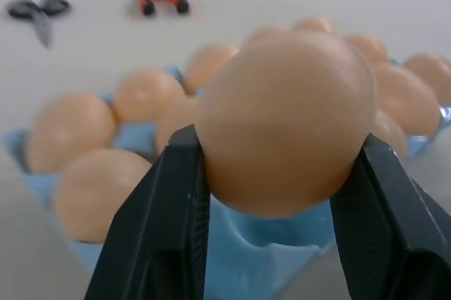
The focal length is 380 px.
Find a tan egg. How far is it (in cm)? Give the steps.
Location: (77, 123)
Endpoints: (25, 150), (109, 108)
Apparent span = √((109 - 25)² + (150 - 108)²) = 94 px
Real span ≈ 4.1 cm
Distance from the camera = focal length · real span / apparent span = 380 · 4.1 / 94 = 16.6 cm
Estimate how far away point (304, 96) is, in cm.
7.5
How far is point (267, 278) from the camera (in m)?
0.104
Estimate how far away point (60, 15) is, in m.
0.389
